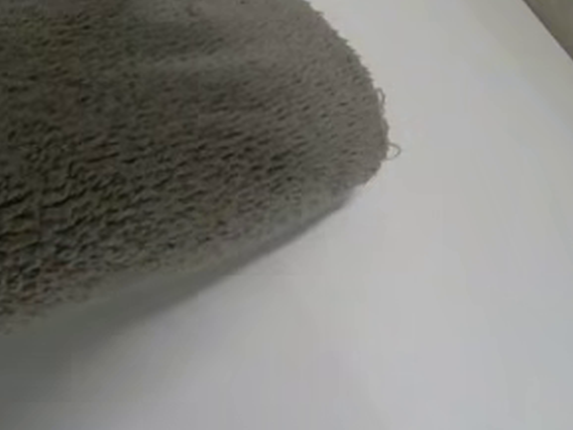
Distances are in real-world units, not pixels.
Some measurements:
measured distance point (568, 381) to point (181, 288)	19.4 centimeters
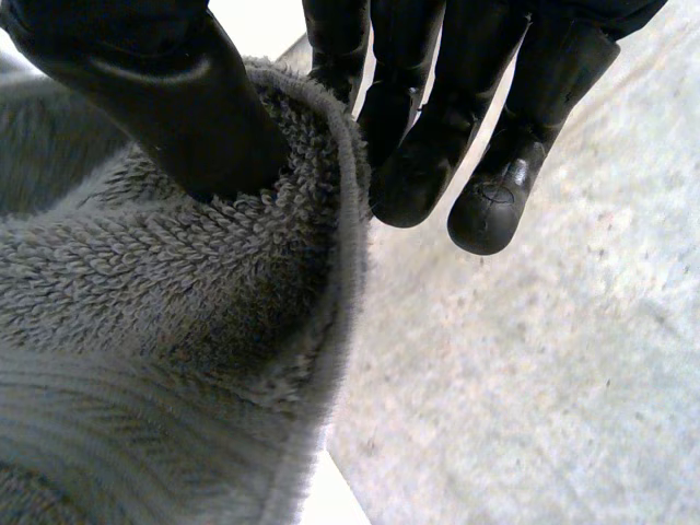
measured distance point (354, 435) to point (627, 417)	42.7 centimeters
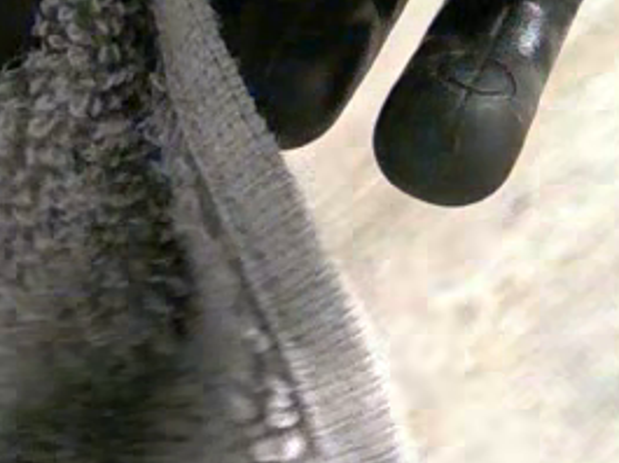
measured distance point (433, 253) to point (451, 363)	7.3 centimeters
